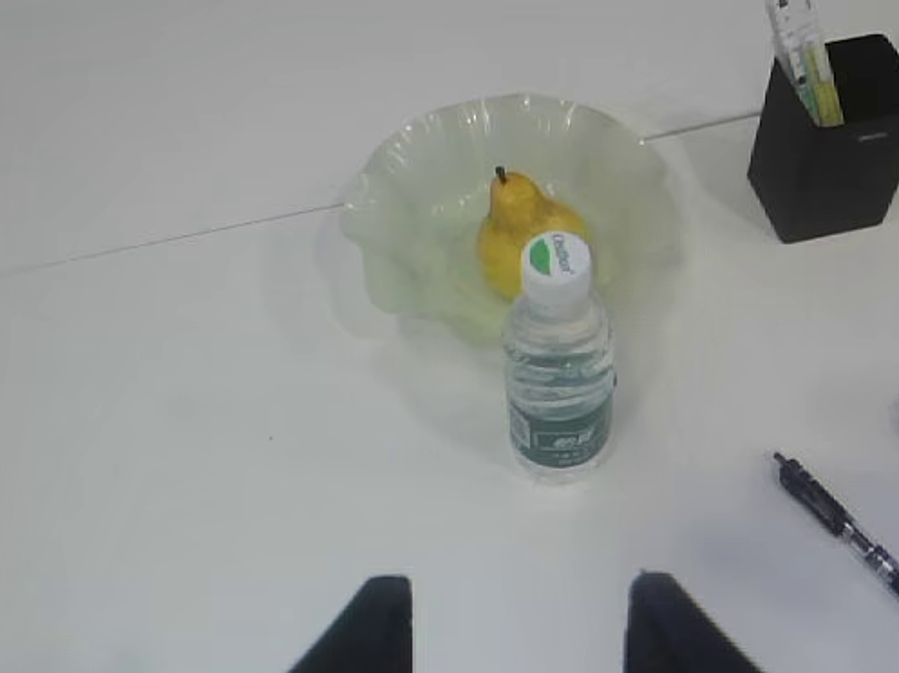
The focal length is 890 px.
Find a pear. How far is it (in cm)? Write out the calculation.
Position in the image: (511, 225)
Endpoints: (478, 256), (549, 195)
Size in pixels = √((549 - 478)² + (256 - 195)²) = 94 px
Actual size ≈ 6.1 cm
Depth = focal length × actual size / size in pixels = 890 × 6.1 / 94 = 57.8 cm
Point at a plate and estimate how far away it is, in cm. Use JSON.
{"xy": [413, 201], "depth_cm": 62.9}
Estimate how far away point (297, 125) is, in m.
0.715
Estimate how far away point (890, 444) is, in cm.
53.1
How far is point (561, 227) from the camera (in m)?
0.560
